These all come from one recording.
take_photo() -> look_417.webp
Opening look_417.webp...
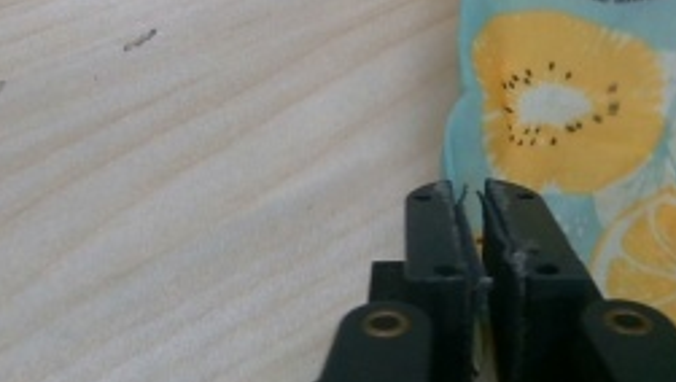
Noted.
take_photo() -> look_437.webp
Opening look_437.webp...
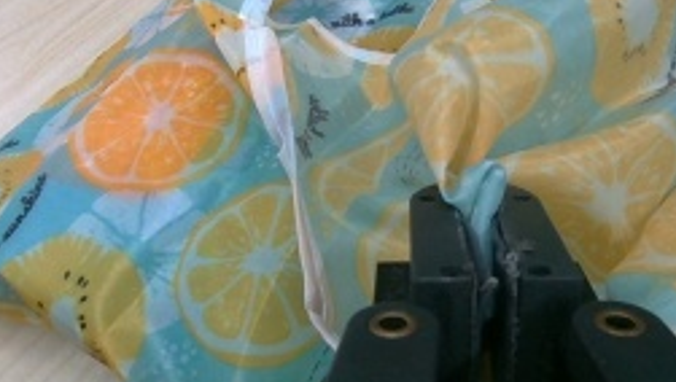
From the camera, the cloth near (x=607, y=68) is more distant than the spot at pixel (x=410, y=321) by 2.6in.
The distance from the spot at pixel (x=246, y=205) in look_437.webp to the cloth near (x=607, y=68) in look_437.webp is 4.1in.
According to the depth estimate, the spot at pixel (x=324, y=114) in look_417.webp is 5.7in from the camera.
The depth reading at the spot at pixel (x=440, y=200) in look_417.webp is 3.8in.
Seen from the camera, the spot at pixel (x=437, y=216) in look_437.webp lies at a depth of 3.7in.
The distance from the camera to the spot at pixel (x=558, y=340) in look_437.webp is 2.9in.
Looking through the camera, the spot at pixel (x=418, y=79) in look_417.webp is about 5.8in away.
